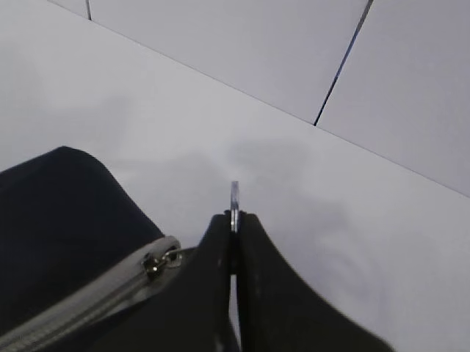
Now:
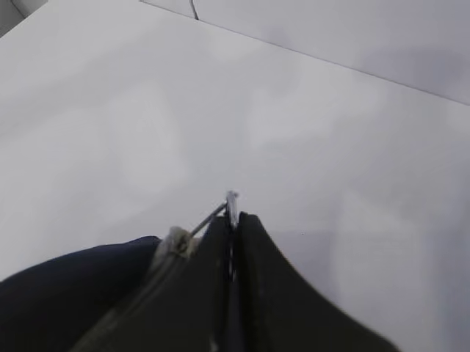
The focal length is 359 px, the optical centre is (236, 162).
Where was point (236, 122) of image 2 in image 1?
[122, 100]
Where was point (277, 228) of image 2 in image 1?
[149, 180]
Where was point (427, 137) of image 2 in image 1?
[266, 129]
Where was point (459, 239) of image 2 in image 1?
[279, 193]
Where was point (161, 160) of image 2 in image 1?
[45, 120]
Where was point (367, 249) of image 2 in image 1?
[217, 197]
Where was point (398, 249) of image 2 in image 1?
[238, 198]
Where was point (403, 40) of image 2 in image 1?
[255, 58]
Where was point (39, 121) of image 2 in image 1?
out of view
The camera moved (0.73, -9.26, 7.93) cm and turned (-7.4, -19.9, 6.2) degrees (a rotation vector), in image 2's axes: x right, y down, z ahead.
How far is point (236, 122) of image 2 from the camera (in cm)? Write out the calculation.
In image 1: (122, 100)
Lens distortion: small
Corrected for the turn = (122, 100) rotated by (7.4, 19.9, -6.2) degrees = (241, 61)
Shift in y = 61 - 122 = -61 px
Pixels from centre = 61 - 162 = -101 px
Depth = (focal length * move down - pixels from centre * move ahead) / shift = (359 * (-9.26) - (-101) * 7.93) / (-61) = (-3324.34 - (-800.93)) / (-61) = -2523.41 / (-61) = 41.4 cm
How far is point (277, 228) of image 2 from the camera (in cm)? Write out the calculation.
In image 1: (149, 180)
Lens distortion: small
Corrected for the turn = (149, 180) rotated by (7.4, 19.9, -6.2) degrees = (275, 136)
Shift in y = 136 - 228 = -92 px
Pixels from centre = 136 - 162 = -26 px
Depth = (focal length * move down - pixels from centre * move ahead) / shift = (359 * (-9.26) - (-26) * 7.93) / (-92) = (-3324.34 - (-206.18)) / (-92) = -3118.16 / (-92) = 33.9 cm
